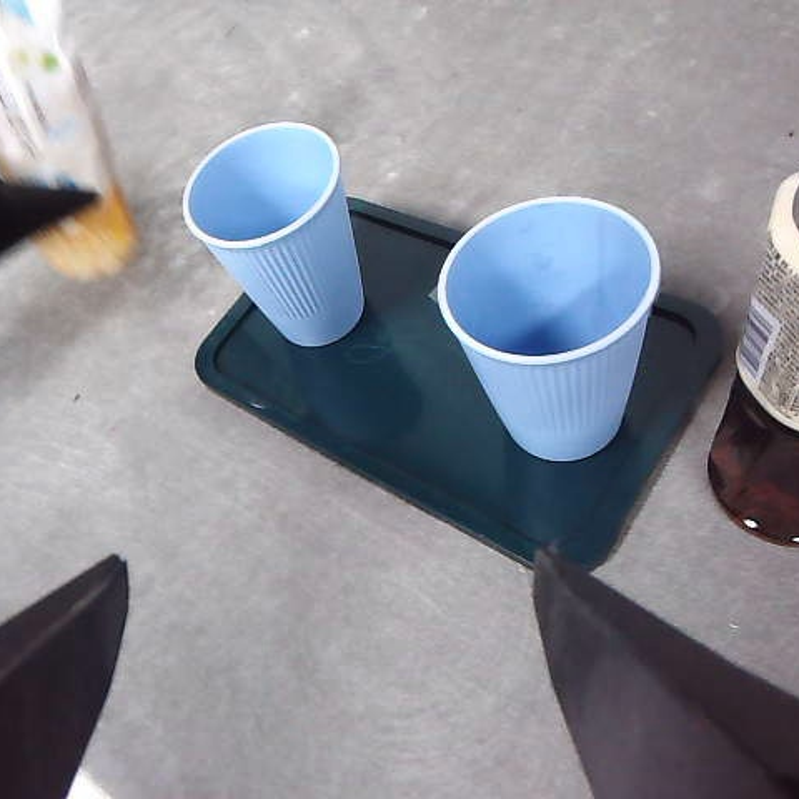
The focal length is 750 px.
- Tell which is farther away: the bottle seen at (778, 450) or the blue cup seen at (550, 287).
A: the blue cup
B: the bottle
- A
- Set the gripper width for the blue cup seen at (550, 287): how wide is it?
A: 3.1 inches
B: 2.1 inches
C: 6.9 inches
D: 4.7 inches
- A
